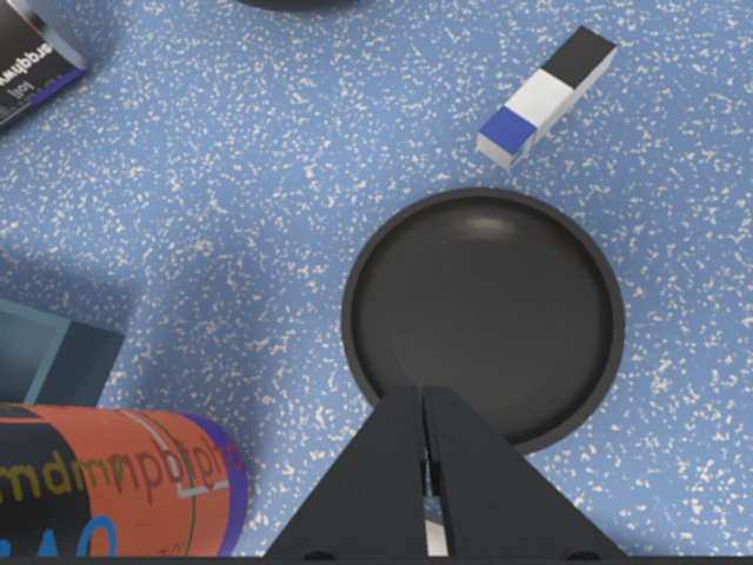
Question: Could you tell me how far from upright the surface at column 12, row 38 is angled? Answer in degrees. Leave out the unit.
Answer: 15

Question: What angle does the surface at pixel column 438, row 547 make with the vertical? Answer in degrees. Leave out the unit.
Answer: 90

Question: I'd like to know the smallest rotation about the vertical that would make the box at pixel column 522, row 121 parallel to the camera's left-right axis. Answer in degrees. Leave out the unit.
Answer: 46

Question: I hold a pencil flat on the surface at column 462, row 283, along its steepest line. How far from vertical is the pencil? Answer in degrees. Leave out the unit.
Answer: 90

